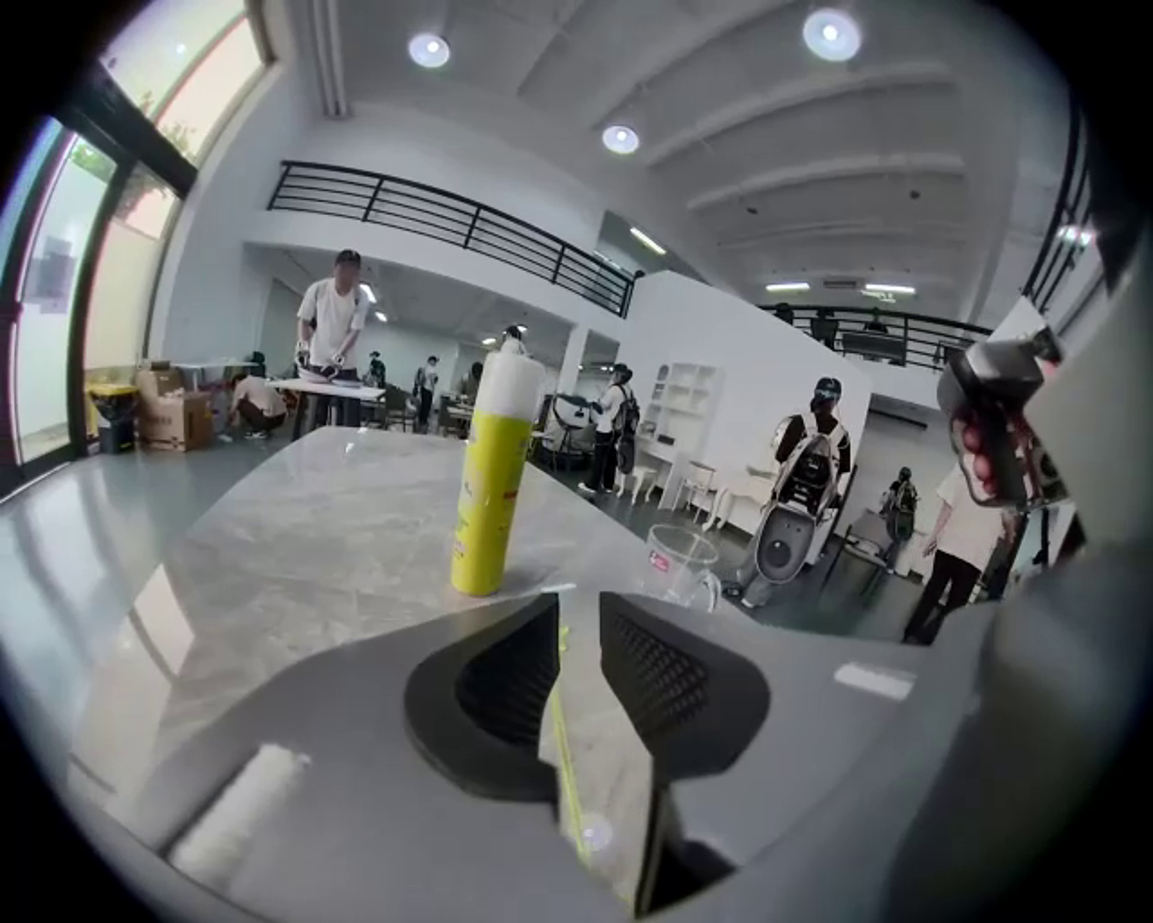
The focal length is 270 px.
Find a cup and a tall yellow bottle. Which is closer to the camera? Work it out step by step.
Cup: pixel (685, 563), depth ≈ 25.1 cm
Tall yellow bottle: pixel (490, 475), depth ≈ 22.7 cm
Depths: 22.7 < 25.1
Answer: tall yellow bottle
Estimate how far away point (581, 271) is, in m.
4.273
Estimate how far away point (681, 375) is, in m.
3.530
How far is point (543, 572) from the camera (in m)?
0.336
